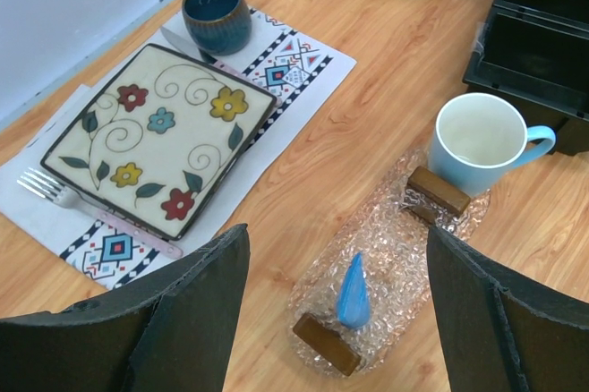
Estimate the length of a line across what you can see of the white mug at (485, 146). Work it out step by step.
True size ≈ 9.4 cm
Edges: (459, 189), (511, 104)
Apparent size = sqrt((511 - 459)^2 + (189 - 104)^2) = 100 px
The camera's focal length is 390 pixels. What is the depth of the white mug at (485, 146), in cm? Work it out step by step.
Depth = focal length * true size / apparent size = 390 * 9.4 / 100 = 36.7 cm
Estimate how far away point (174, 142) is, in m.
0.47
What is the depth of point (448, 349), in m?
0.12
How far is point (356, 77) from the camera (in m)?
0.52
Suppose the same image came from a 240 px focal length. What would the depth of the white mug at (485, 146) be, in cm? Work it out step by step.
Depth = focal length * true size / apparent size = 240 * 9.4 / 100 = 22.6 cm
